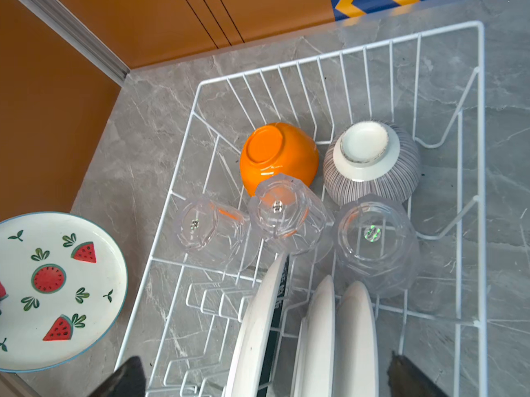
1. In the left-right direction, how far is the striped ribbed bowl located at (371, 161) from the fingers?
112 millimeters right.
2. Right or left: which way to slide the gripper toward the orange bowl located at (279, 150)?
Right.
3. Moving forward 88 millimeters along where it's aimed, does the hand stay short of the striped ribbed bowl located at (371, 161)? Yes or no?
Yes.
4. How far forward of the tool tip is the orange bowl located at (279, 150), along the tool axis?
277 millimeters.
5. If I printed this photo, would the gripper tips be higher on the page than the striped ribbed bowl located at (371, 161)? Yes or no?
No.
